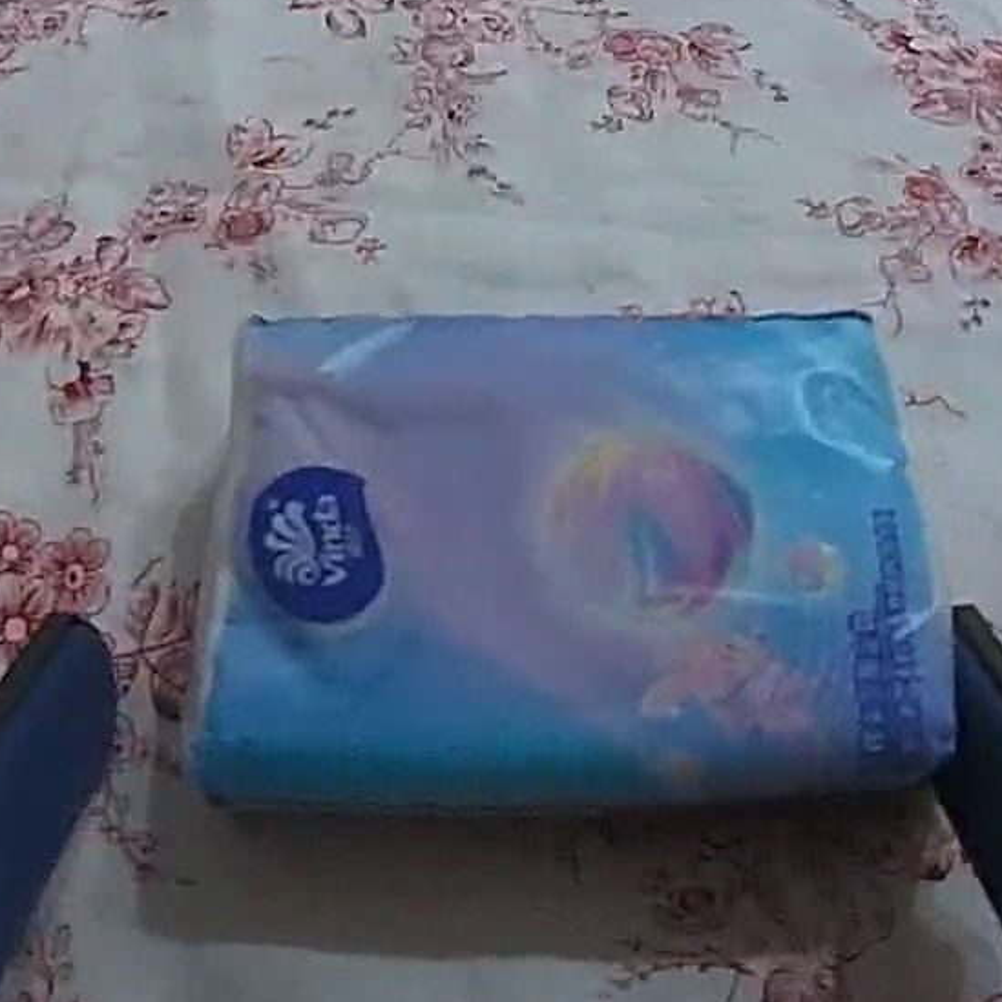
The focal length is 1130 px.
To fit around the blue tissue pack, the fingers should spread 68 mm.
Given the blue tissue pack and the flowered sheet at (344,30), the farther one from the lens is the flowered sheet.
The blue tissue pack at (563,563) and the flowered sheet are 115 mm apart.
